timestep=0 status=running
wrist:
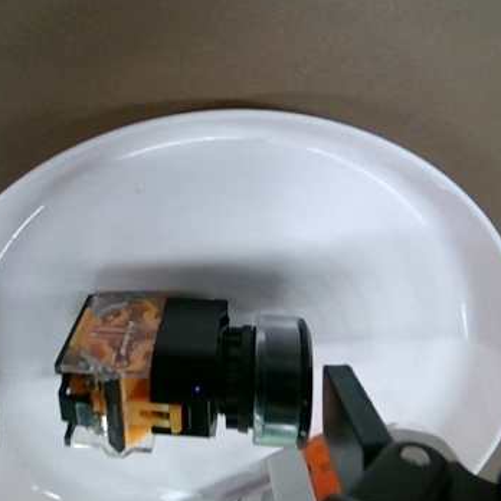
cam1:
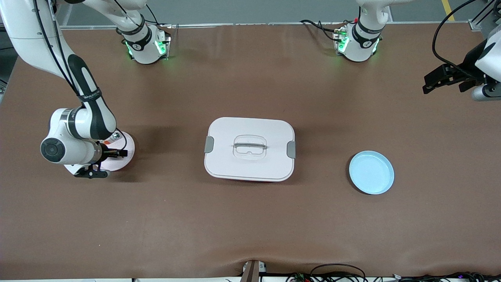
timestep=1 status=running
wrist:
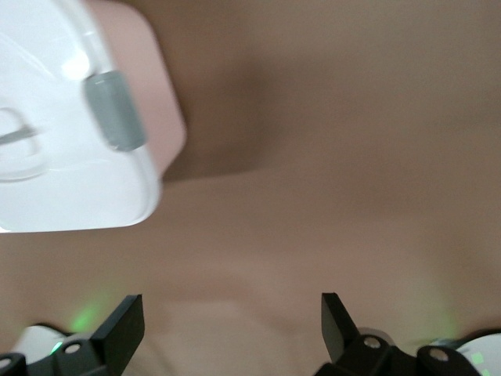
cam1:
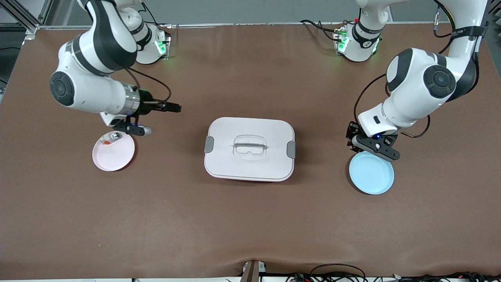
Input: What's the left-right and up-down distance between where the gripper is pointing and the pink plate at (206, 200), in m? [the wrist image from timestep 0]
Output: 0.014 m right / 0.052 m up
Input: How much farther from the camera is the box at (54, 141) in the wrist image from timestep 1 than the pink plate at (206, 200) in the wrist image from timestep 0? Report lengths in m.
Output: 0.125 m
